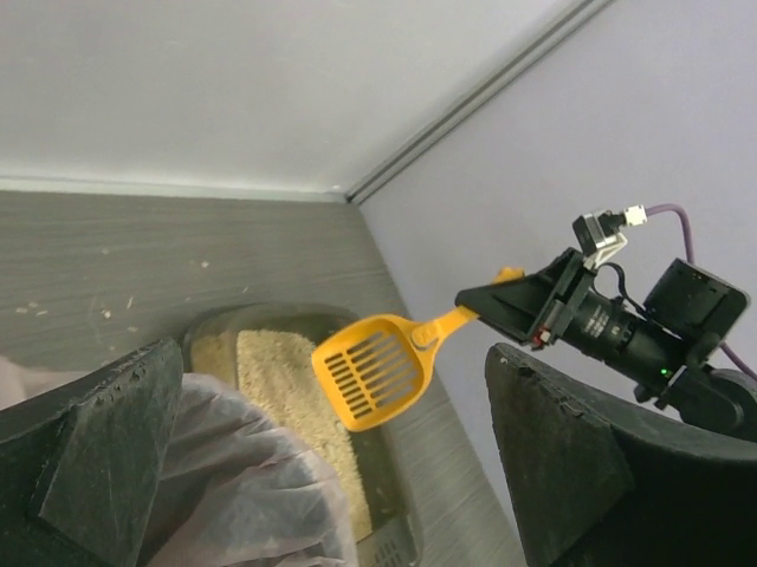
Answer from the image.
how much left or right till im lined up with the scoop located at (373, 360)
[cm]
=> Looks like 4 centimeters to the right.
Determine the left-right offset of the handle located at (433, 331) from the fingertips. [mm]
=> Maybe 96 millimeters to the right.
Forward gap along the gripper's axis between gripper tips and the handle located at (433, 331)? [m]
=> Approx. 0.21 meters.
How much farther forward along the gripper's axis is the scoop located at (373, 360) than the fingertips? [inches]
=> I'd say 8 inches.
